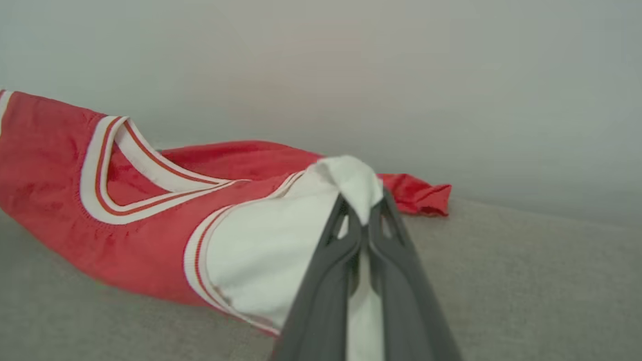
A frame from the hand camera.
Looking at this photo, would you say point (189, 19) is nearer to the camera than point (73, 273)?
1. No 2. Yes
1
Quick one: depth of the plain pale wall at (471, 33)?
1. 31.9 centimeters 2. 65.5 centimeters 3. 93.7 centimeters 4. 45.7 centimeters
1
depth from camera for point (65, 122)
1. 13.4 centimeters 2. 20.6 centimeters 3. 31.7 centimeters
3
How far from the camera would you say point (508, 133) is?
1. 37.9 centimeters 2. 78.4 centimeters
1
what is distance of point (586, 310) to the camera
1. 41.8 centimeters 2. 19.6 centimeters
2
